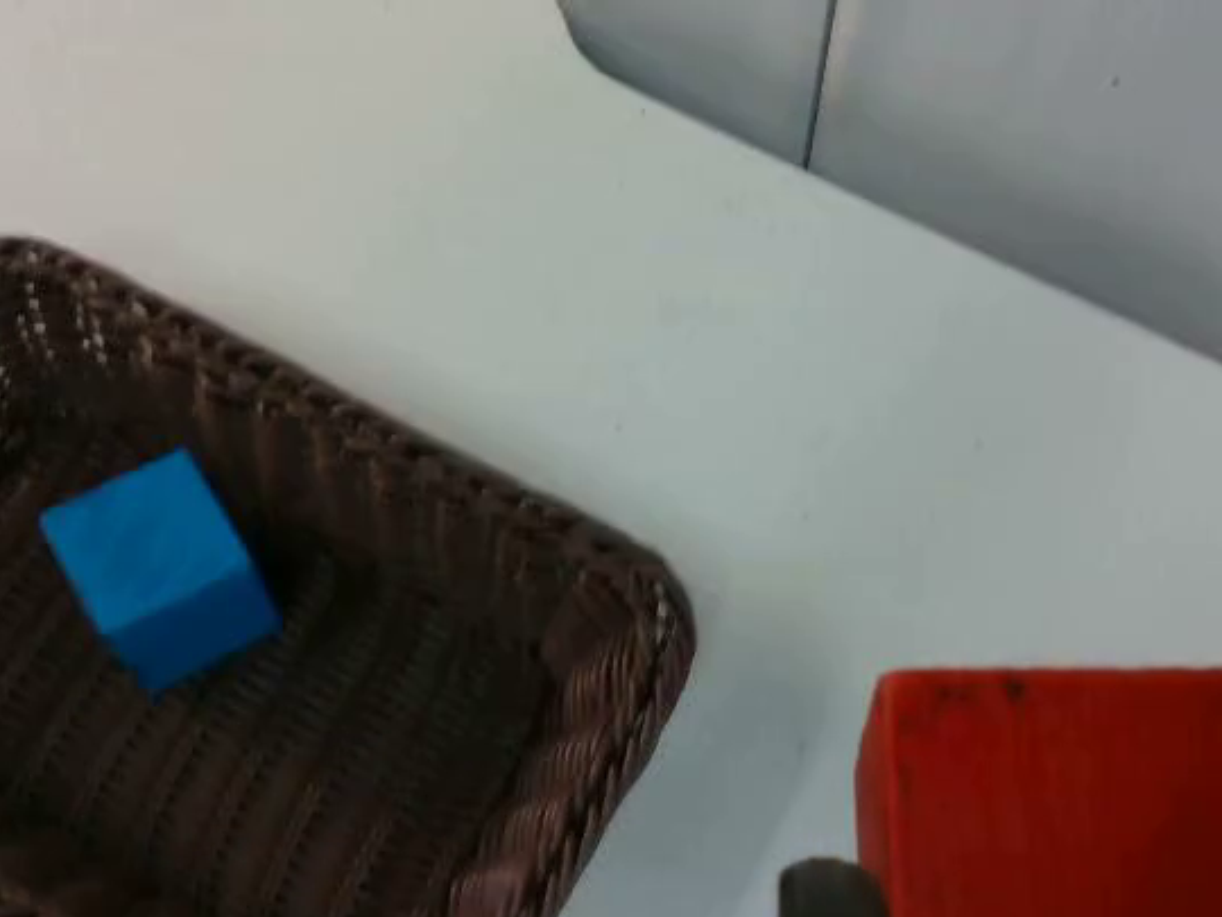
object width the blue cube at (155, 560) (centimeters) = 5.0
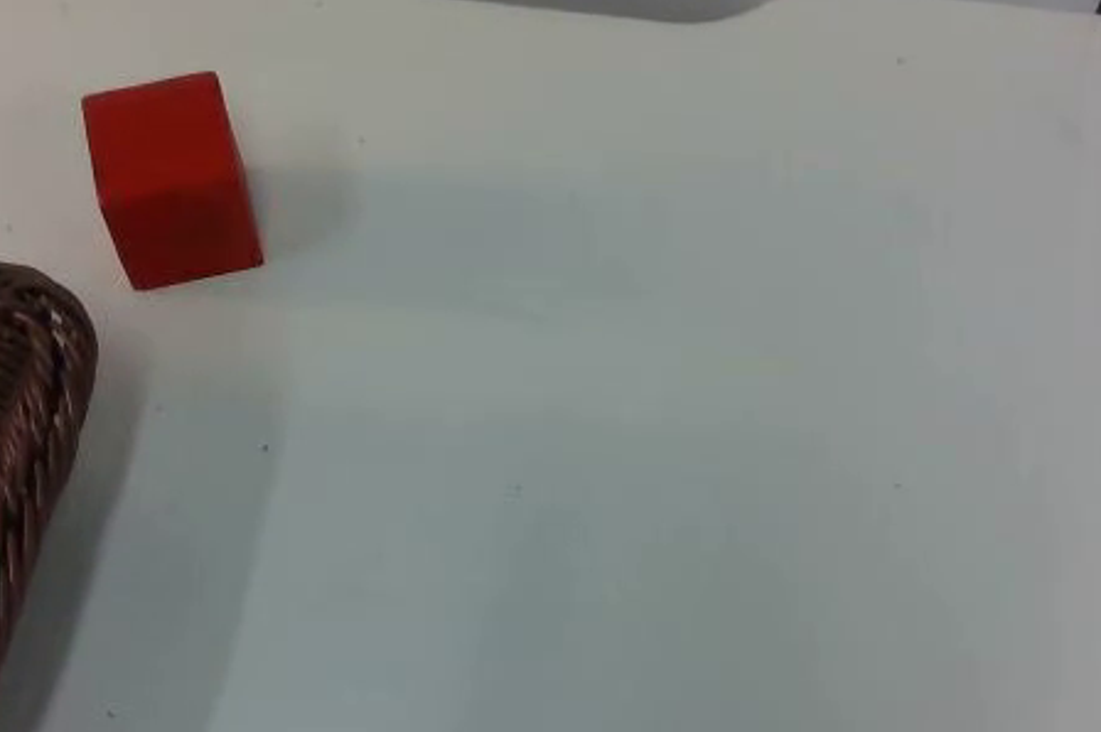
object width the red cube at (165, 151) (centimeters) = 4.9
